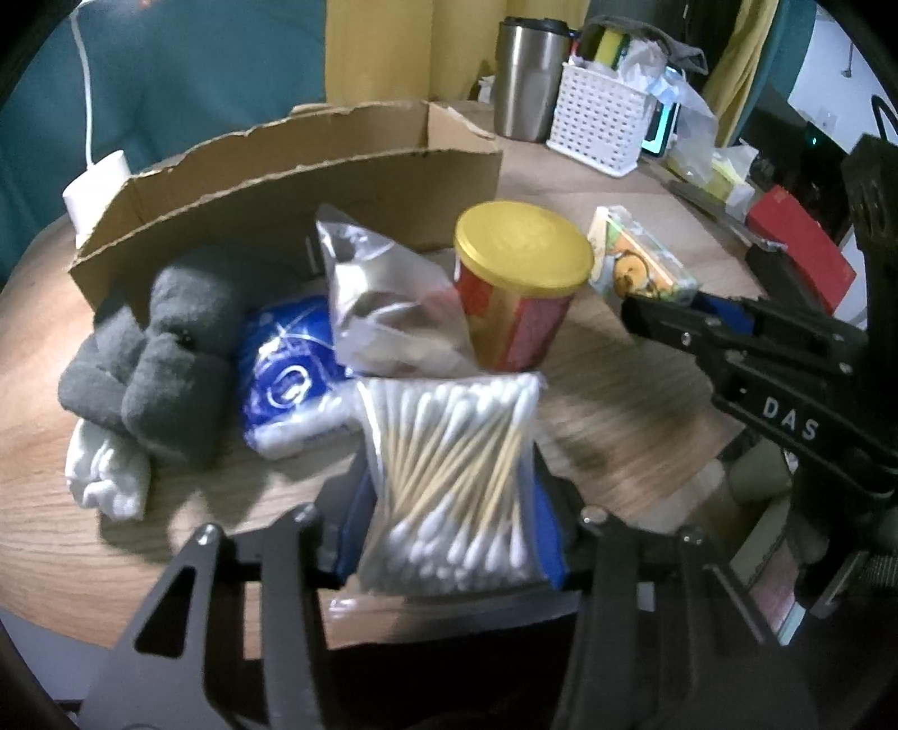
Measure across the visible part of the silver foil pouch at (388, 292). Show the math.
Actual size ~ 5.0 cm
Edge pixels: (329, 301), (452, 283)
Size in pixels = sqrt((452 - 329)**2 + (301 - 283)**2) = 124 px
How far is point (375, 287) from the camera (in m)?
0.124
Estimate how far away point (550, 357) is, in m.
0.171
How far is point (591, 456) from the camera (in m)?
0.142
